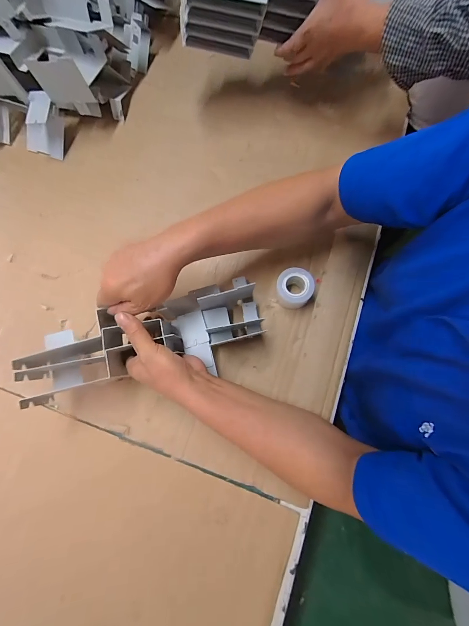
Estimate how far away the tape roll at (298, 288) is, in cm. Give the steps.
Edges: (296, 267), (296, 309)
Physical size ~ 6.6 cm
Apparent size = 309 - 267 = 42 px
Focal length ~ 280 px
Depth = focal length * physical size / apparent size = 280 * 6.6 / 42 = 44.0 cm
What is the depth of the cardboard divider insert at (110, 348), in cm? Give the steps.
Edges: (14, 376), (263, 319)
Physical size ~ 37.7 cm
Apparent size = sqrt((263 - 14)**2 + (376 - 319)**2) = 255 px
Depth = focal length * physical size / apparent size = 280 * 37.7 / 255 = 41.4 cm
